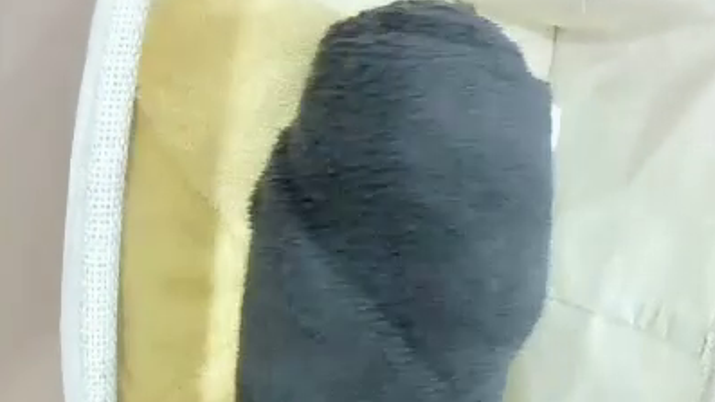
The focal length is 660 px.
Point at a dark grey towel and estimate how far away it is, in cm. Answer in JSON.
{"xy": [402, 201], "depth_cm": 15.3}
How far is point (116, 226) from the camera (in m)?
0.126
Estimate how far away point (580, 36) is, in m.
0.297
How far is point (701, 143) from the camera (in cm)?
24.8
